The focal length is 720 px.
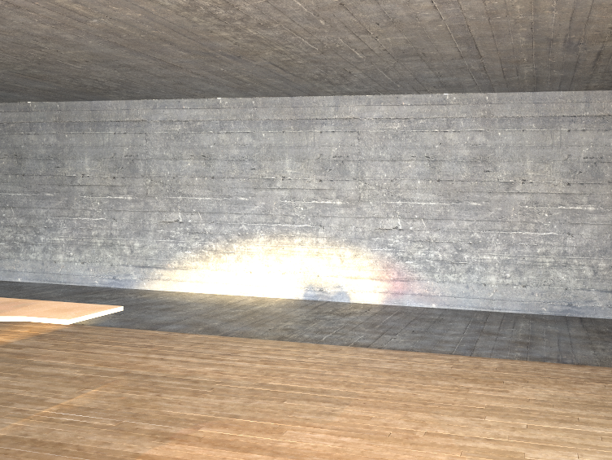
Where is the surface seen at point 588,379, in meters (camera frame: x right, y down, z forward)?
(1.95, 1.03, 4.97)

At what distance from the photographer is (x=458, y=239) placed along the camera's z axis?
8.59 m

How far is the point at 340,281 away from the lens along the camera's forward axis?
908cm

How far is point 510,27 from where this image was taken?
5213 millimetres

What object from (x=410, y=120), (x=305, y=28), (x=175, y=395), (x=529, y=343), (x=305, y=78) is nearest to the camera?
(x=175, y=395)

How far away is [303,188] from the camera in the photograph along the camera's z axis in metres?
9.19

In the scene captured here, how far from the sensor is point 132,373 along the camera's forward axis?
498cm

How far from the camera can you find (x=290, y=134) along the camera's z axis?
921 cm

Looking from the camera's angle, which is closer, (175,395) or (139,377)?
(175,395)

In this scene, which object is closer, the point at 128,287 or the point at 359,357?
the point at 359,357

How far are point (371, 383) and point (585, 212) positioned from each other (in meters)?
4.51

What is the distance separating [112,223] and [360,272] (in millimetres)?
3593

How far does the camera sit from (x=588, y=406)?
4.32 m

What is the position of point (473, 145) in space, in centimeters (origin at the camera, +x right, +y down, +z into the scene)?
(201, -101, 850)

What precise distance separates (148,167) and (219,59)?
11.2 feet

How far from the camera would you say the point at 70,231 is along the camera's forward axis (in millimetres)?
10294

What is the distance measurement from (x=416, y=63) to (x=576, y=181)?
8.95 feet

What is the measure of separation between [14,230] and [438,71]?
22.2 feet

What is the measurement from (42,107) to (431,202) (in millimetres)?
5758

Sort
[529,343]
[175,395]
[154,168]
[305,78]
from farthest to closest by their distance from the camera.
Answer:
[154,168] → [305,78] → [529,343] → [175,395]

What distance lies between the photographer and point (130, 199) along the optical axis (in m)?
9.97

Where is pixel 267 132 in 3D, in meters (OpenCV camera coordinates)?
(-0.50, -1.27, 9.31)

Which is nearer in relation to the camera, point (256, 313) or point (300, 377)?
point (300, 377)
